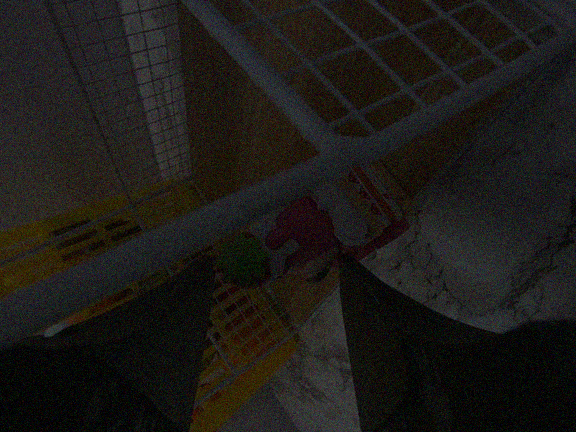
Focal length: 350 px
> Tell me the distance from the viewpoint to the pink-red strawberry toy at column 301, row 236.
12.8 cm
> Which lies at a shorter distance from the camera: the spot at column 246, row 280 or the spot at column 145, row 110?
the spot at column 246, row 280
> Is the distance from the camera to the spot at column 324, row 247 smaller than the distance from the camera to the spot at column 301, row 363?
yes
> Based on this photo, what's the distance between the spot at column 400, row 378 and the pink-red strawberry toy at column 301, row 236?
6.7 cm
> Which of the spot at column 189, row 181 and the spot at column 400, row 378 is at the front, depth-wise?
the spot at column 400, row 378
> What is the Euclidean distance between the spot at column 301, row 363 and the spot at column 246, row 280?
35.2 cm
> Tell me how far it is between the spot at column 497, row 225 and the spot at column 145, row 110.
43.7 cm
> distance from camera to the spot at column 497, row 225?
12.8 cm
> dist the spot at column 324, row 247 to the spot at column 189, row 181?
28.9 cm
